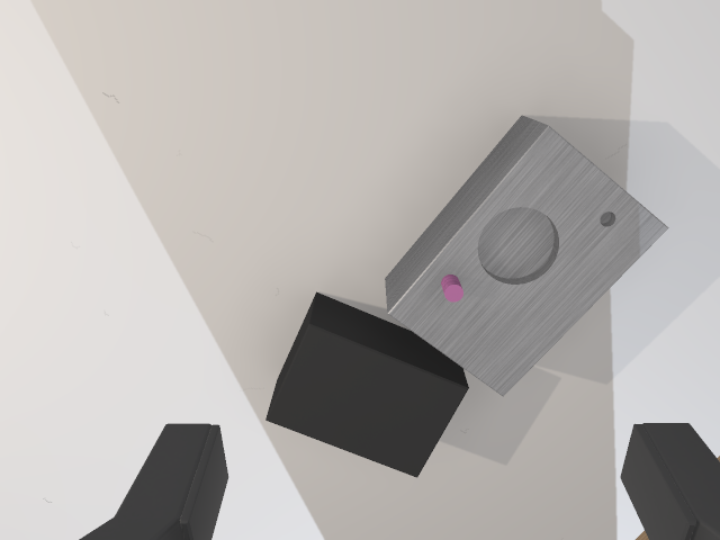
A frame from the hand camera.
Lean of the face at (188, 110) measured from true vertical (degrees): 90
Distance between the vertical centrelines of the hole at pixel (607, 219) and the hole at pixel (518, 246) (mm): 36
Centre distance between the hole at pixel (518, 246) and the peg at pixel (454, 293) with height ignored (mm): 31
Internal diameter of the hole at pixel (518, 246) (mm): 33
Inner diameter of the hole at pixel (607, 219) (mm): 6
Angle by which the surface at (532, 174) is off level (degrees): 0
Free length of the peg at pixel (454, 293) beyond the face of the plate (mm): 12
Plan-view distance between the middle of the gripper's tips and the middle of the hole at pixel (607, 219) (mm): 85
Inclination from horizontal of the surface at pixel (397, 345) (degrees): 90
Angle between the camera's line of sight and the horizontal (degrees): 70
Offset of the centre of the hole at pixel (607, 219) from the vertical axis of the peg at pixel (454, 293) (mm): 67
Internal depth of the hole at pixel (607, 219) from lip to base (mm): 5
